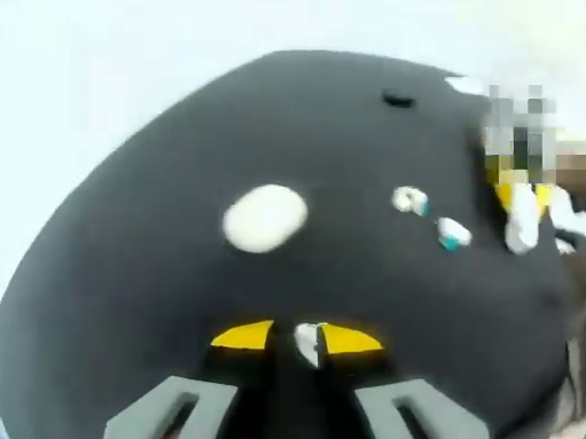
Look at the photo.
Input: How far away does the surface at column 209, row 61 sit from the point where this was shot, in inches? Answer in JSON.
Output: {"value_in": 18.9}
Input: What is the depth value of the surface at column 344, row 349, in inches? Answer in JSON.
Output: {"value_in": 3.2}
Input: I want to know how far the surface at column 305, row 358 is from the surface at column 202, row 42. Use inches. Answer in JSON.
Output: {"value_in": 24.6}
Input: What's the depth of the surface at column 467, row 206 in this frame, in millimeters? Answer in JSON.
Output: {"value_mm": 186}
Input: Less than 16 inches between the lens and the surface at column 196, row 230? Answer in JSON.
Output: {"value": true}
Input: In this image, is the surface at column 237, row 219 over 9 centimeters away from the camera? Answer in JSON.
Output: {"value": true}
